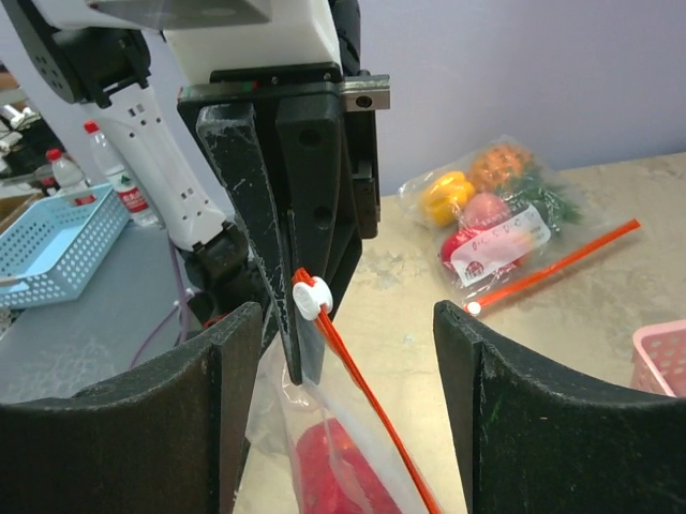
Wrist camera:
[request] Would telling the robot to swing its gripper rightward in the camera frame send it toward it or away from it, with respect to the orange zip strip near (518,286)?
[reply] toward it
[request] Would cropping away the left half of this picture keep the part of the pink perforated plastic basket near (658,343) in view?
[reply] yes
